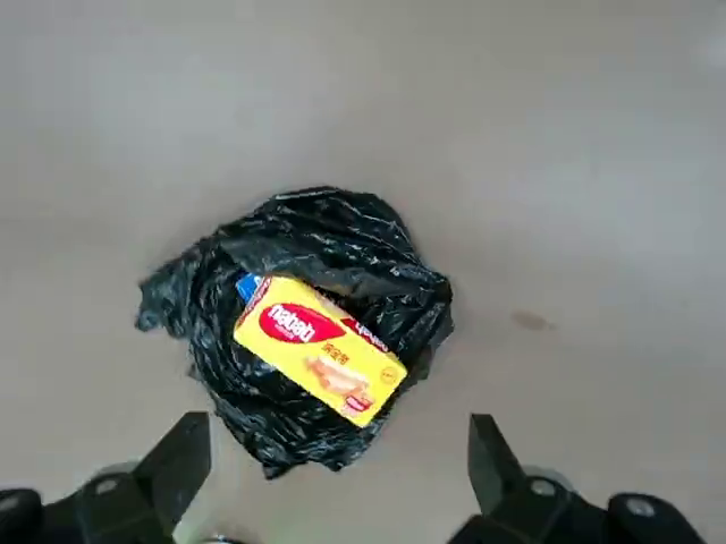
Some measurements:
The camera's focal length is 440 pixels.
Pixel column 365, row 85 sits 54.4 centimetres from the camera.
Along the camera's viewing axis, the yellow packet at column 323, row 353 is 53.3 centimetres out.
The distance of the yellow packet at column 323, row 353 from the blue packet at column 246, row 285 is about 12.6 centimetres.
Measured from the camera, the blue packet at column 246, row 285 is 54.1 centimetres away.
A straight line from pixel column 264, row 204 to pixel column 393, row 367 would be 25.8 centimetres long.
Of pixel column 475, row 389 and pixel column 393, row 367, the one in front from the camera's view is pixel column 393, row 367.
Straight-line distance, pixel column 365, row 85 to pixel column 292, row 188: 15.8 centimetres.
